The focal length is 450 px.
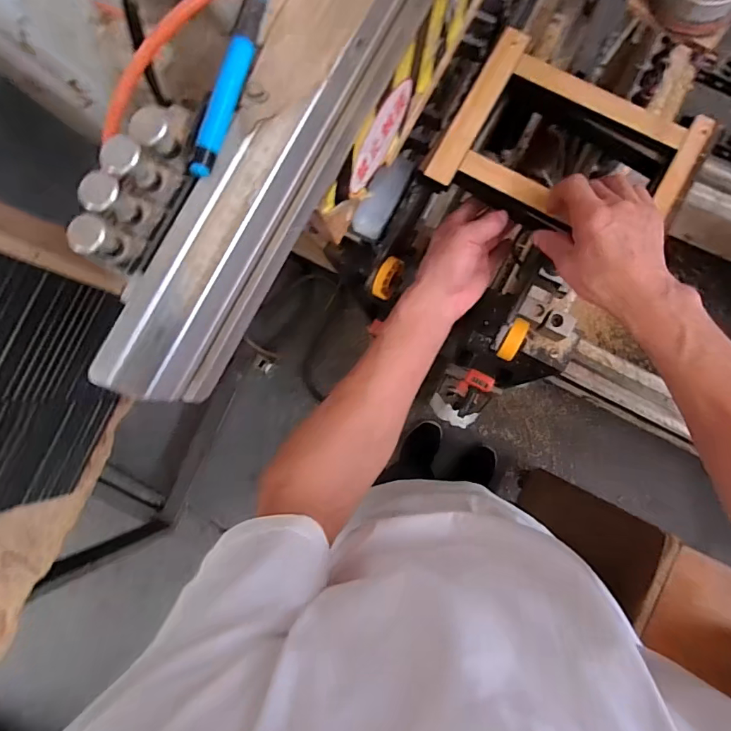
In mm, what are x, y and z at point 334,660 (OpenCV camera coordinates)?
(-14, 138, 215)

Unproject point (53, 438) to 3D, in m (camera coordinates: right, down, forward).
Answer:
(-0.513, 0.120, 0.779)

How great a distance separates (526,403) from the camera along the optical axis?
1469mm

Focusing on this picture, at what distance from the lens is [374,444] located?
16.61 inches

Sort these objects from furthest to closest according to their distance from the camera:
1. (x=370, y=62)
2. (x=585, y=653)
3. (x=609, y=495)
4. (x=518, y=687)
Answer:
1. (x=609, y=495)
2. (x=370, y=62)
3. (x=585, y=653)
4. (x=518, y=687)

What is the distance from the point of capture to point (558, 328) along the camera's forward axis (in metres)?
0.511

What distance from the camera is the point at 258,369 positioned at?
1.516 metres

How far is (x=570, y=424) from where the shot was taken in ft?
4.725

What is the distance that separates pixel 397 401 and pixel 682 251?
58.83 inches

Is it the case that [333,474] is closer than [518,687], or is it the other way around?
[518,687]

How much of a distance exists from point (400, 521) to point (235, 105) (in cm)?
36.1

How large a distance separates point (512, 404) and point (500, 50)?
116.1cm

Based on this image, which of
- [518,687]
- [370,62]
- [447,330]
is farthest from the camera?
[447,330]

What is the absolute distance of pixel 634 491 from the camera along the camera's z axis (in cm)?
136.7

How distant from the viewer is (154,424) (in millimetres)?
1753

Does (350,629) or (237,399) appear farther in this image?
(237,399)

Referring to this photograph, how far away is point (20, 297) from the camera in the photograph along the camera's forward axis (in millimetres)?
596

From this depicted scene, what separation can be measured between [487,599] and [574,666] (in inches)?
2.43

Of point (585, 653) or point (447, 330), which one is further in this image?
point (447, 330)

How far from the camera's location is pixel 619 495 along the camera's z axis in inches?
54.61

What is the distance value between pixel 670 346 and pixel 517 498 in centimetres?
117.0

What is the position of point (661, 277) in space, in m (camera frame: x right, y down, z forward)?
(0.241, -0.072, 0.353)

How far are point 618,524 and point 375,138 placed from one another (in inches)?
27.79
